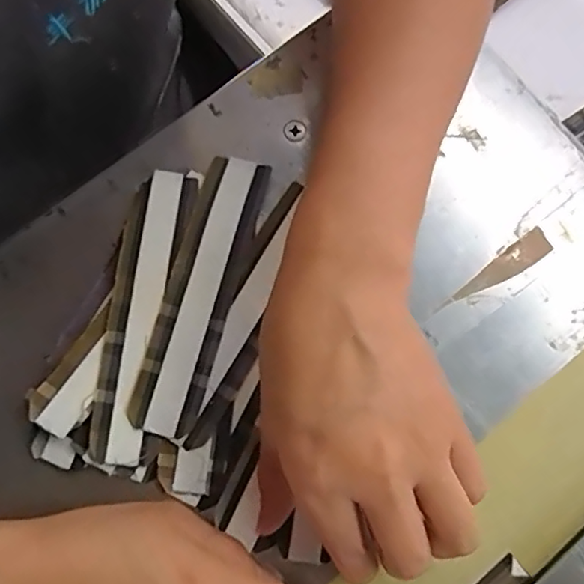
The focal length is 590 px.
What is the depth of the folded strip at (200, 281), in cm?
28.9
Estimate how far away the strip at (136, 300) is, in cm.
28.3
